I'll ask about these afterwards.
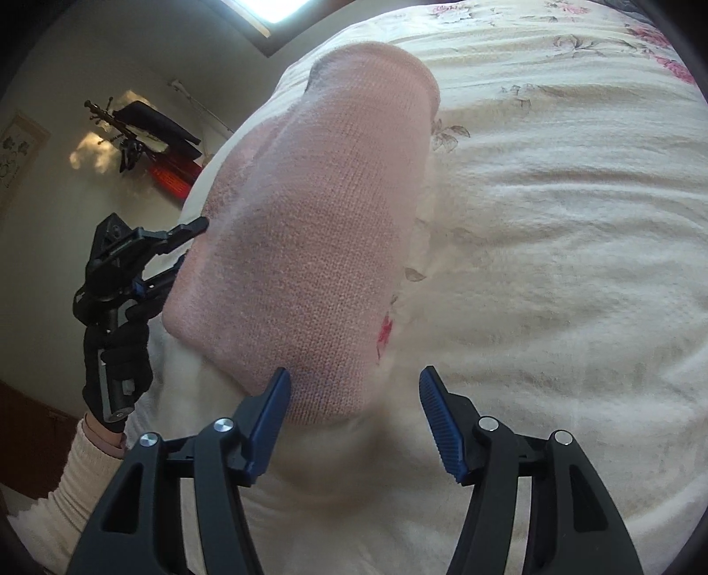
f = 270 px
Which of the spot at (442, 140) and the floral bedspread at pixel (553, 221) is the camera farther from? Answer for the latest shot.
the spot at (442, 140)
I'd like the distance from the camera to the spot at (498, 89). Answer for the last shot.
~19.4 centimeters
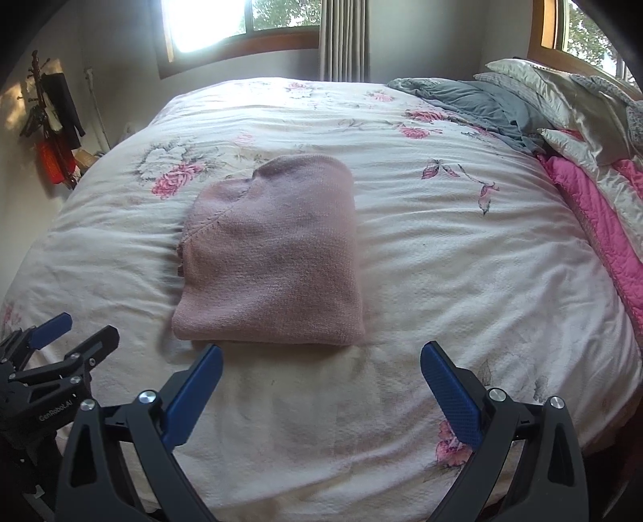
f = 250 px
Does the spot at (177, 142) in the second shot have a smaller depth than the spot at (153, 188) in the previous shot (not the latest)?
yes
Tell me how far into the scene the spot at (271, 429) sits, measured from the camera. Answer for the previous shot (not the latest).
~8.9 centimeters
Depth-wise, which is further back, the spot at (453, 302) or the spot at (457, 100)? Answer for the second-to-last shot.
the spot at (457, 100)
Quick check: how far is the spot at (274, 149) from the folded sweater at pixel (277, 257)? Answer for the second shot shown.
~36.5 centimeters
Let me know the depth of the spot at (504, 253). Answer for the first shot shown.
~15.4 centimeters
